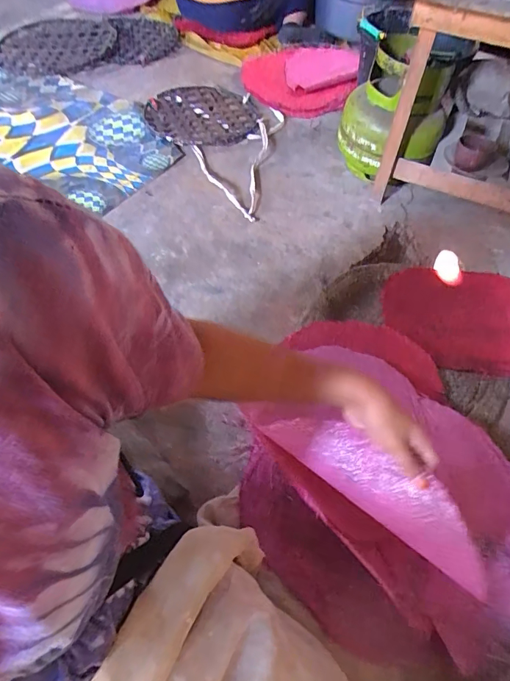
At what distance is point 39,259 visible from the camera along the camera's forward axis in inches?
6.52

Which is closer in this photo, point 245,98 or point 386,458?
point 386,458

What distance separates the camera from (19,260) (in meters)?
0.16

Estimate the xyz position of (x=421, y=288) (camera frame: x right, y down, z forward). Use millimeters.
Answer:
(387, -120, 984)

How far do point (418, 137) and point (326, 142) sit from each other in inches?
16.41

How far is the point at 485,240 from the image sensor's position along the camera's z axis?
1140 mm

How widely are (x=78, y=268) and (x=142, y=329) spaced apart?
0.209 ft

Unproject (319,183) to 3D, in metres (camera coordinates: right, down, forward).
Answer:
(0.181, -0.442, 1.194)

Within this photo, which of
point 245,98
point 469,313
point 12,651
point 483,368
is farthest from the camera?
point 245,98

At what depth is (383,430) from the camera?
0.47m

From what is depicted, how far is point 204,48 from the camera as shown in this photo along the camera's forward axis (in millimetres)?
1867

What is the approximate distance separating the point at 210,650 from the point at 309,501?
0.20 meters

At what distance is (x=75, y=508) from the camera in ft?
0.77

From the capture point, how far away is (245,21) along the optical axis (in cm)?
177.3

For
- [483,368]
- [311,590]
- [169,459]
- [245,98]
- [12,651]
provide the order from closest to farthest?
[12,651] → [311,590] → [169,459] → [483,368] → [245,98]

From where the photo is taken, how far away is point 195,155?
1.25 m

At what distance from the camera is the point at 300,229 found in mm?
1041

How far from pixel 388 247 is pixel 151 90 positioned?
107.0cm

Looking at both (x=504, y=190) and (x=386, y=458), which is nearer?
(x=386, y=458)

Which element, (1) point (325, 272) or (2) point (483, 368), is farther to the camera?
(1) point (325, 272)

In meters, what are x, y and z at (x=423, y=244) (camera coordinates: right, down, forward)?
(0.434, -0.247, 1.089)

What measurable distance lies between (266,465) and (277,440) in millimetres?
130

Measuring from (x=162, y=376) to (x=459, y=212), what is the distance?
1.11 metres
